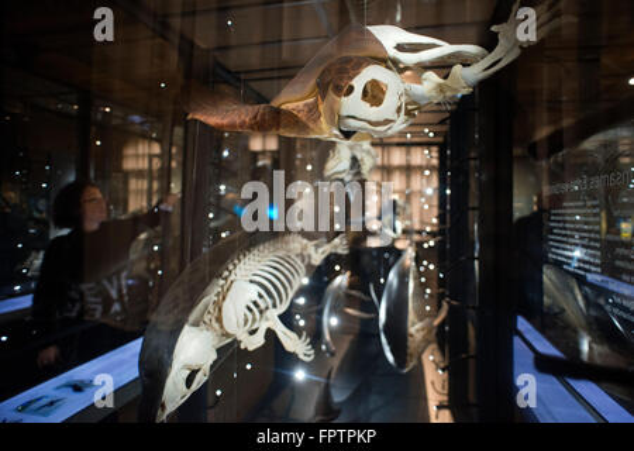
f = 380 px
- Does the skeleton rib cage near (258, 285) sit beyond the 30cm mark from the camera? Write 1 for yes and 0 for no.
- 1
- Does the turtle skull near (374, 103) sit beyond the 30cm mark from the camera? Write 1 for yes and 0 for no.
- 1
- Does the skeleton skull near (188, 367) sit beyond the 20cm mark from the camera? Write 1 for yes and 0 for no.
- 1
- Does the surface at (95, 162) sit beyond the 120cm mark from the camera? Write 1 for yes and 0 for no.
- 0
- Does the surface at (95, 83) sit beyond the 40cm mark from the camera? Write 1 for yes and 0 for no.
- 1
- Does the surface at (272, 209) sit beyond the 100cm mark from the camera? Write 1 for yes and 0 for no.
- 0
